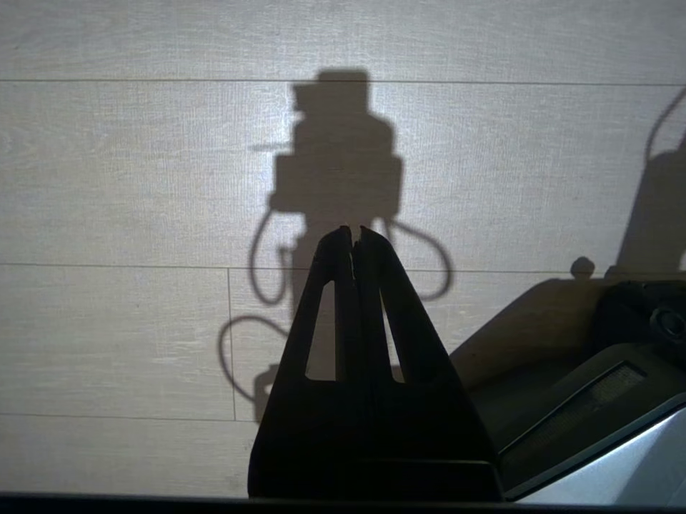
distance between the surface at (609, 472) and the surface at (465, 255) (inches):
10.1
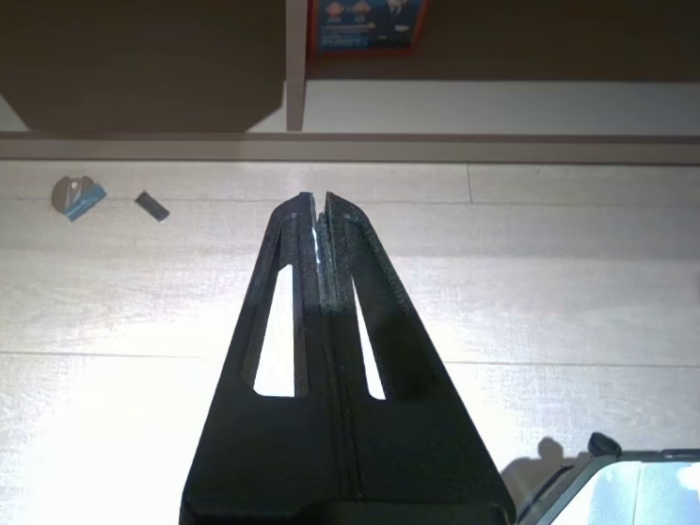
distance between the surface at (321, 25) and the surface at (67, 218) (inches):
15.3
